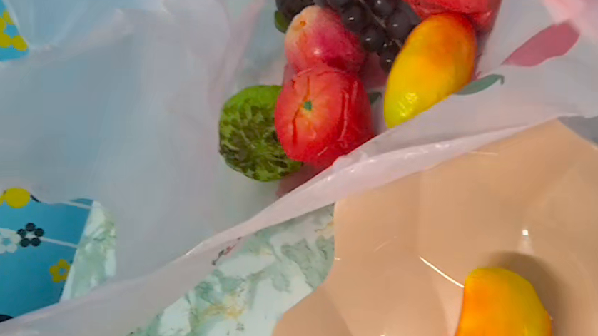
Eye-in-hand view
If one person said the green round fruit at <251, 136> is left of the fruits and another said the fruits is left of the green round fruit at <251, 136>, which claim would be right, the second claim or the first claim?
The first claim.

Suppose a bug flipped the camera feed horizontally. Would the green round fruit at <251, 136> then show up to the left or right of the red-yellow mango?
Right.

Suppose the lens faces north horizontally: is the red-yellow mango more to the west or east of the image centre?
East.

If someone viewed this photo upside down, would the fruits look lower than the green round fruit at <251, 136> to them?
Yes.

